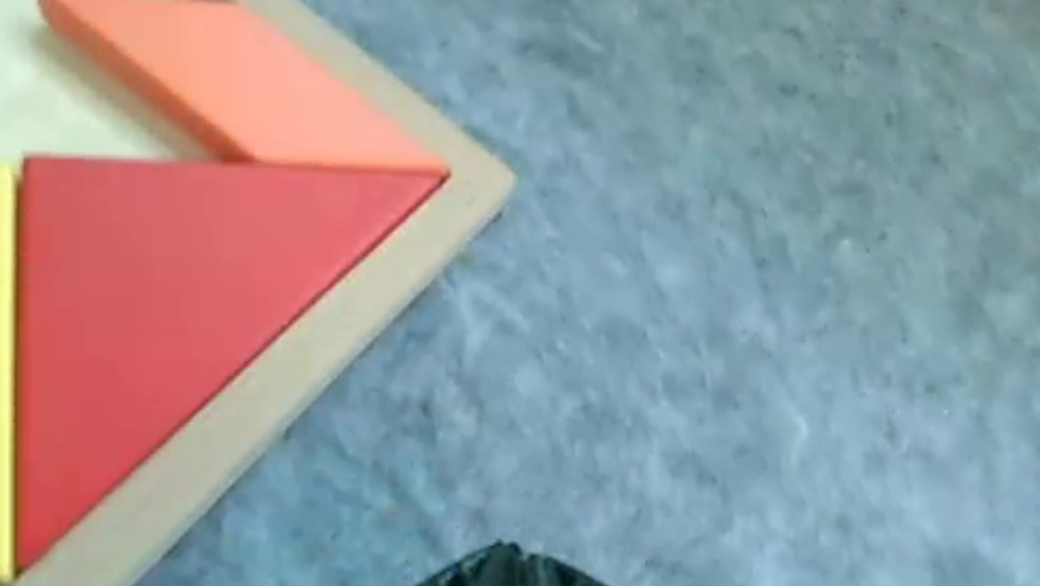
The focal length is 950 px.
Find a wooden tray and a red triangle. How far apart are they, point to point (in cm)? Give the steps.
Wooden tray: pixel (5, 94), depth ≈ 16.0 cm
Red triangle: pixel (162, 270), depth ≈ 14.9 cm
Difference in the image plane ≈ 4.4 cm
Depth difference = 16.0 - 14.9 = 1.1 cm
Distance = √(difference in the image plane² + depth difference²) = √(4.4² + 1.1²) = 4.5 cm
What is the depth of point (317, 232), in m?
0.162
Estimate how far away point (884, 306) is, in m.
0.215
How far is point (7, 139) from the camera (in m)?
0.157
